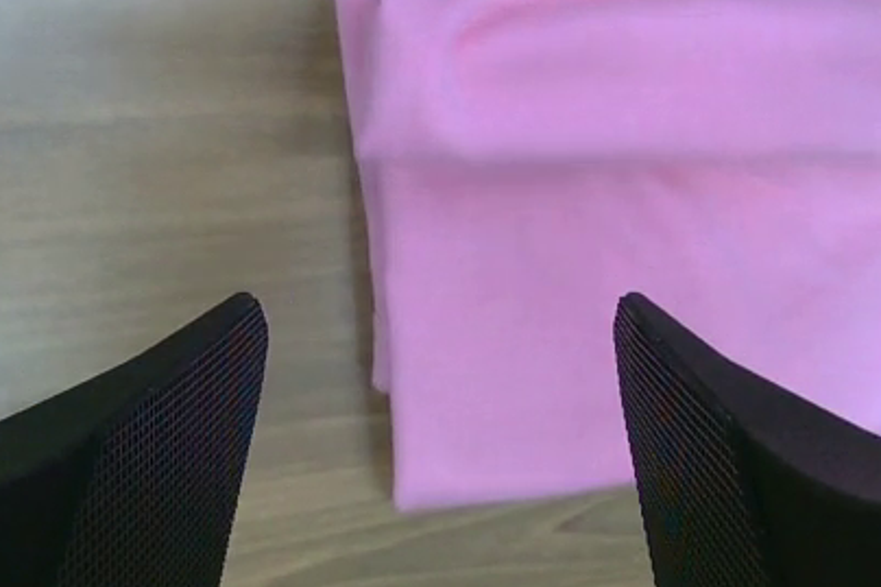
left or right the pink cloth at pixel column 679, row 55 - Right
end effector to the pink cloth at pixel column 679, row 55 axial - 0.094 m
